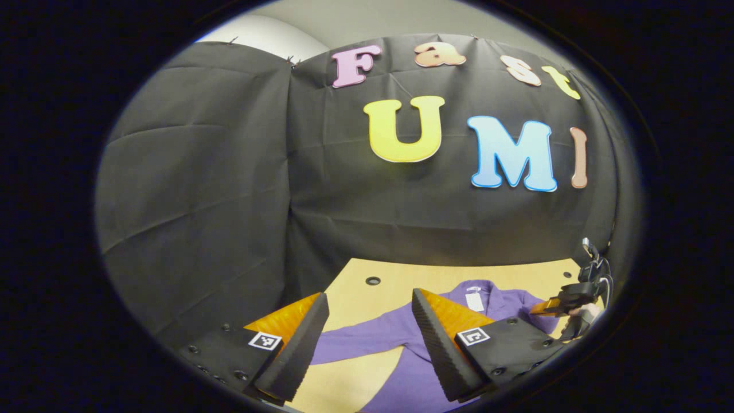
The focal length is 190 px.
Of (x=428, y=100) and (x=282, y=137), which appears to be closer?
(x=428, y=100)

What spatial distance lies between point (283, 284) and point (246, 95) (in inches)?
52.57

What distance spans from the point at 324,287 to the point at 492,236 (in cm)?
109.4

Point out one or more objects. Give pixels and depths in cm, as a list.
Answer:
- collar (493,293): 46.8 cm

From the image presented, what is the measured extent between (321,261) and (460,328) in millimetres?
1128

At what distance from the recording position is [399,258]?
856 millimetres

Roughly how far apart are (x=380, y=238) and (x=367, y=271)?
0.197 metres

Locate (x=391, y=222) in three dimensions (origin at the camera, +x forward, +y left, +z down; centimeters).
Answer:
(84.1, -11.4, 6.4)

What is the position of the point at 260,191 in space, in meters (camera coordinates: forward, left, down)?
(0.892, 0.592, -0.115)

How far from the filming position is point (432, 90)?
0.660 meters

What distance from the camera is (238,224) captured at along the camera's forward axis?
0.764m

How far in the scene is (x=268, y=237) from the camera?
943 millimetres

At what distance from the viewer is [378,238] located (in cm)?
88.5

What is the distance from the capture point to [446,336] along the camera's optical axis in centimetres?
6.9

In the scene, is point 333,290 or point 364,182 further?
point 364,182

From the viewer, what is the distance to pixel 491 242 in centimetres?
66.0

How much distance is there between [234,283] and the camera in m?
0.673

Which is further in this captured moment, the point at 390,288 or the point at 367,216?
the point at 367,216
